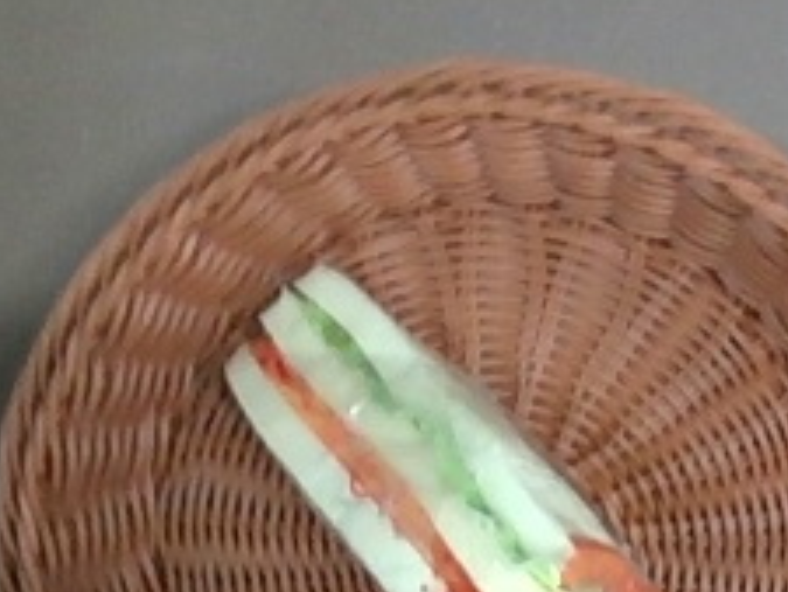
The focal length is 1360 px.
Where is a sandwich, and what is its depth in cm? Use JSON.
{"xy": [443, 492], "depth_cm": 34.8}
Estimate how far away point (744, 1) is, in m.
0.422
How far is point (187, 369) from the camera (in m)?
0.426
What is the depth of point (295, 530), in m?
0.438
